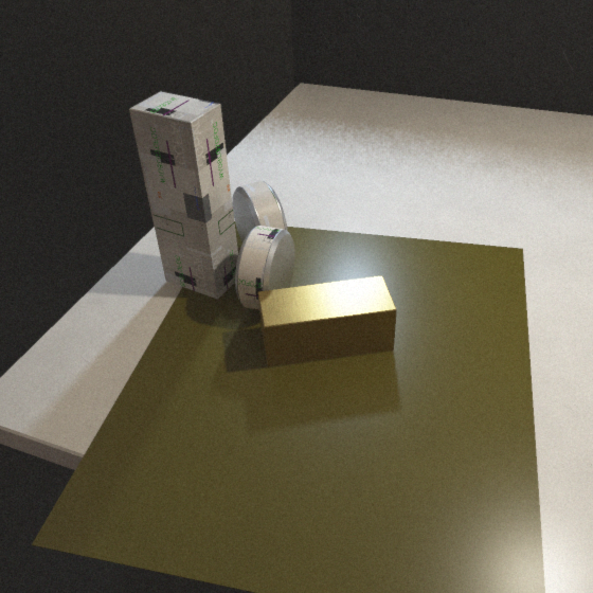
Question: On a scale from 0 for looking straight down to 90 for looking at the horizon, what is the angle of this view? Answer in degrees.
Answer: ~51°

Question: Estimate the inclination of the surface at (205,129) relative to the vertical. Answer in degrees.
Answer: ~0°

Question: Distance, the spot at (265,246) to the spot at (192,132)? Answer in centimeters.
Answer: ~12 cm

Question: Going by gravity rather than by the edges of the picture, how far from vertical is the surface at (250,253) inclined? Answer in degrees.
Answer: ~55°

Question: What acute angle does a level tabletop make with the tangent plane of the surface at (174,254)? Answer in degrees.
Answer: ~90°

